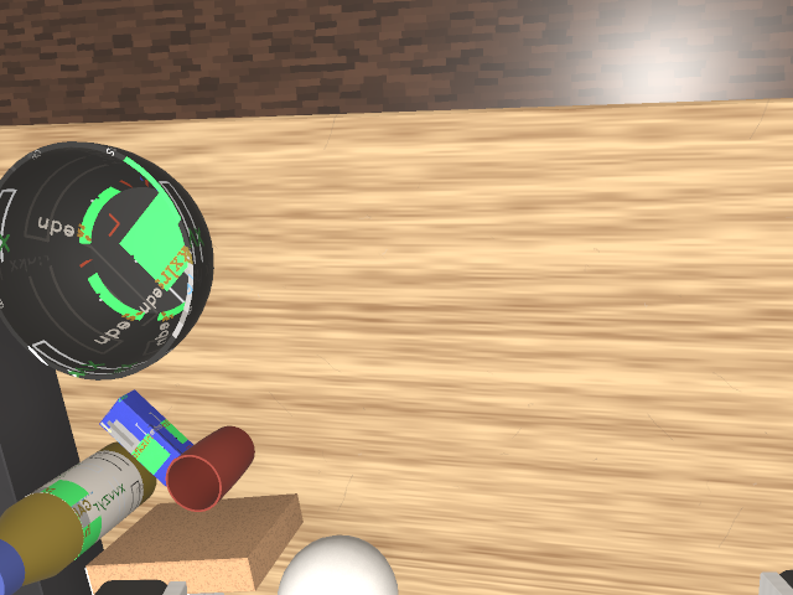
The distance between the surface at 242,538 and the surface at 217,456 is 4.5 centimetres.
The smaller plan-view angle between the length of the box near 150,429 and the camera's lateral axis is 41°.
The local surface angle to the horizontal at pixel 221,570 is 0°.
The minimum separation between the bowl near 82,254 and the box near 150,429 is 3.5 centimetres.
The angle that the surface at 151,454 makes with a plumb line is 90°.
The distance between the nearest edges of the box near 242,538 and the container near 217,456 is 1.5 centimetres.
